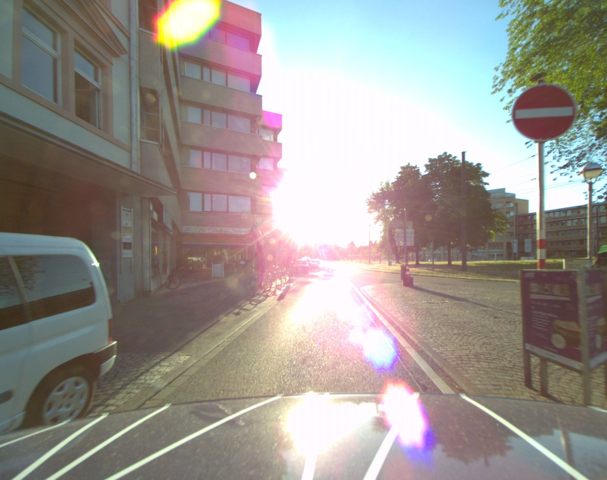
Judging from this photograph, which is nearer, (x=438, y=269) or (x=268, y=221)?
(x=438, y=269)

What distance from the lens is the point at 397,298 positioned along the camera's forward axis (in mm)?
9628

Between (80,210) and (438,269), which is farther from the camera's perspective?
(438,269)

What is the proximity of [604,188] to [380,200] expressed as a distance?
101ft

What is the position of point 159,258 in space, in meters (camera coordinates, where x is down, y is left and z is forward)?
(0.94, 6.57, 13.03)

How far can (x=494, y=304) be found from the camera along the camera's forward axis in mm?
7786

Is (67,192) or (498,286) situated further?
(498,286)

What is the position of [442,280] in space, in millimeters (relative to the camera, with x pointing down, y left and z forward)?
(2682, -9352, 16604)

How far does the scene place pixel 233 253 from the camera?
35.0 metres

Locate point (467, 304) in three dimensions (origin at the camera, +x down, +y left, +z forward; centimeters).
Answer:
(205, -525, 783)

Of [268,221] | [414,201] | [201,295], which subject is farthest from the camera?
[268,221]

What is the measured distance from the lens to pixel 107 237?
8.84m

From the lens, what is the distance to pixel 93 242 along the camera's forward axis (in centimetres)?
887

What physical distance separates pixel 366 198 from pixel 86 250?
153 ft

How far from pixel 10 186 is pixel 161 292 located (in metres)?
5.61

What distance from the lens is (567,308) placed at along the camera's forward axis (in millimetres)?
2035

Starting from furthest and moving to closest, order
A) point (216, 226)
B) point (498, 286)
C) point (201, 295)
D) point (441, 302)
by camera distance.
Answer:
point (216, 226)
point (498, 286)
point (201, 295)
point (441, 302)

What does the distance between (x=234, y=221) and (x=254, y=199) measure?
9.81ft

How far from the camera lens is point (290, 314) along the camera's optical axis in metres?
7.93

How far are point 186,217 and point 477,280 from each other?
76.4ft

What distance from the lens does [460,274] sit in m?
22.0

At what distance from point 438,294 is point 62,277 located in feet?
36.3

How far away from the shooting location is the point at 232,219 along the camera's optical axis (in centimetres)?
2549
